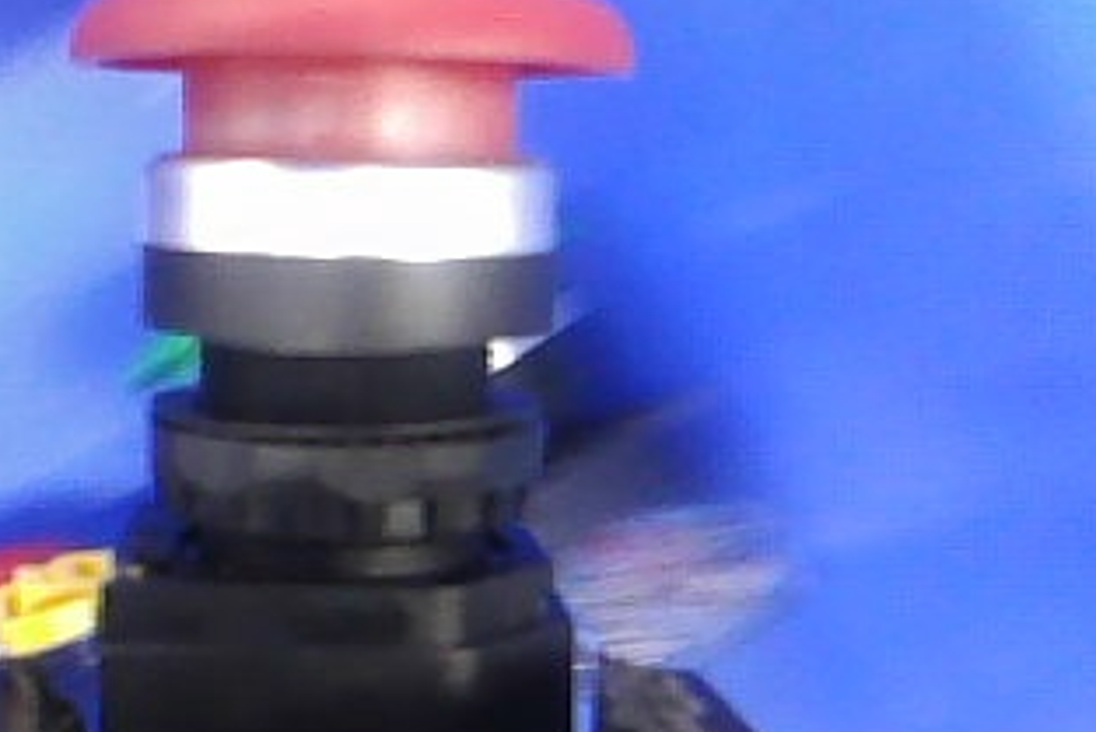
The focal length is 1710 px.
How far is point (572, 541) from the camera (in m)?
0.302
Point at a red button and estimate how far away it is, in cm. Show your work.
Pixel: (306, 64)
Endpoints: (138, 68), (628, 68)
Span in pixels = 628 - 138 = 490 px
Actual span: about 3.2 cm
Depth = focal length * actual span / span in pixels = 1710 * 3.2 / 490 = 11.2 cm
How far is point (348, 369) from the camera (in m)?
0.110
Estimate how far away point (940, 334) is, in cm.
20.0
